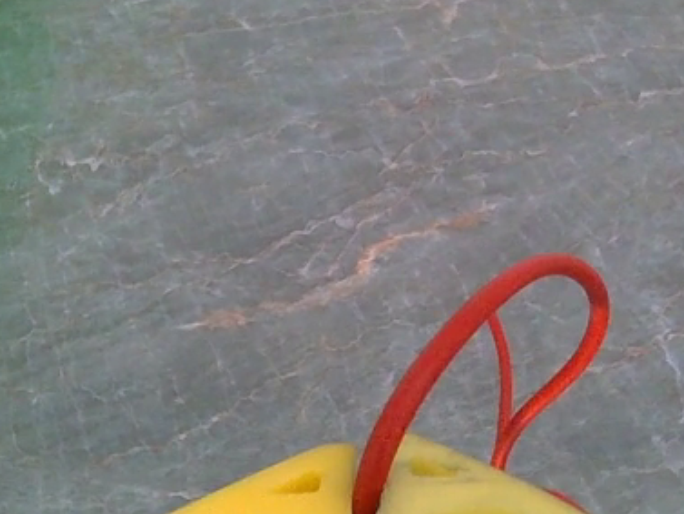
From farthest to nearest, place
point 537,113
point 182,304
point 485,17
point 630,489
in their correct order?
point 485,17, point 537,113, point 182,304, point 630,489

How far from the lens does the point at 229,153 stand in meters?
0.41

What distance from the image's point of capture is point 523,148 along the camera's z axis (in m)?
0.42

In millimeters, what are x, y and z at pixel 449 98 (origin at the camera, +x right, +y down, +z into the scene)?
(66, -98, 435)

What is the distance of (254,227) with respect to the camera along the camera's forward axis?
0.39 meters

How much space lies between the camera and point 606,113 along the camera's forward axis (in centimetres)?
43.4

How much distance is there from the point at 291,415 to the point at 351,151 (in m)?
0.16

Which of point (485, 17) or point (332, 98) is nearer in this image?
point (332, 98)

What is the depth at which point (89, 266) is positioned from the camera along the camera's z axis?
37.0 cm

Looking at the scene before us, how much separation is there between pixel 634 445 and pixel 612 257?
0.10 m

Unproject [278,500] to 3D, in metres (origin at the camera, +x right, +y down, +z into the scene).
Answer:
(-0.007, 0.025, 0.076)

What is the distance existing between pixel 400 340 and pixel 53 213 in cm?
19.6

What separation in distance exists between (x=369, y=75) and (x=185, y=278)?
0.17 metres

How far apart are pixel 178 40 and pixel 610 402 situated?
0.33m

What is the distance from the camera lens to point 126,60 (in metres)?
0.44

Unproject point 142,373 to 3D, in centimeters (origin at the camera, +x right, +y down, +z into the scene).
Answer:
(-9.4, 5.4, 34.4)

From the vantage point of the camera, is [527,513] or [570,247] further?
[570,247]

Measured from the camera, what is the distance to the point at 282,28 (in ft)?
1.51

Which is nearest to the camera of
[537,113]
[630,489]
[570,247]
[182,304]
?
[630,489]

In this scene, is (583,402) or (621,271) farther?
(621,271)

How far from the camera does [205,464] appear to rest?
0.33 m

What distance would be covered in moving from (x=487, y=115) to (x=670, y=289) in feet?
0.48

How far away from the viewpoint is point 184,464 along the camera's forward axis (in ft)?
1.06
